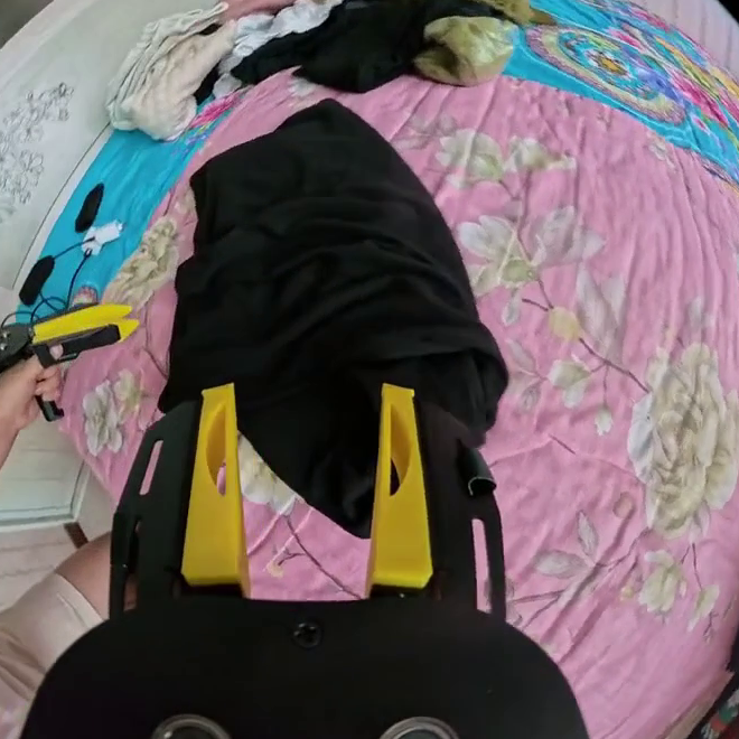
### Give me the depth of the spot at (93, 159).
roughly 46.8 centimetres

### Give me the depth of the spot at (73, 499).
roughly 87.7 centimetres

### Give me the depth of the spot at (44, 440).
roughly 70.5 centimetres

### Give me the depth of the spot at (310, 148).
roughly 29.3 centimetres

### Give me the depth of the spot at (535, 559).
roughly 20.1 centimetres

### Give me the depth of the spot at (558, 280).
roughly 24.8 centimetres

